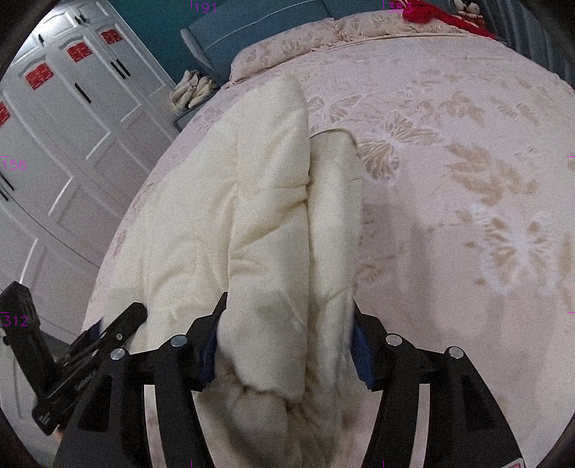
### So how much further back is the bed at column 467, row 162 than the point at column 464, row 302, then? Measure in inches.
2.2

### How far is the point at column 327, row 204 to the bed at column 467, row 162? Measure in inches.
8.4

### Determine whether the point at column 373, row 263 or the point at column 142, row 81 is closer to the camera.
point at column 373, row 263

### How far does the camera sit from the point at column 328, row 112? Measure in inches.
14.0

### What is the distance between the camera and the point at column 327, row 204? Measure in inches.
4.2

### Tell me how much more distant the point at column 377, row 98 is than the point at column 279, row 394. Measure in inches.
9.8

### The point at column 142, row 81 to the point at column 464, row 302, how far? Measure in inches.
81.2

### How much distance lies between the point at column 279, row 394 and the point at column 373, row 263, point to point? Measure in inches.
5.3

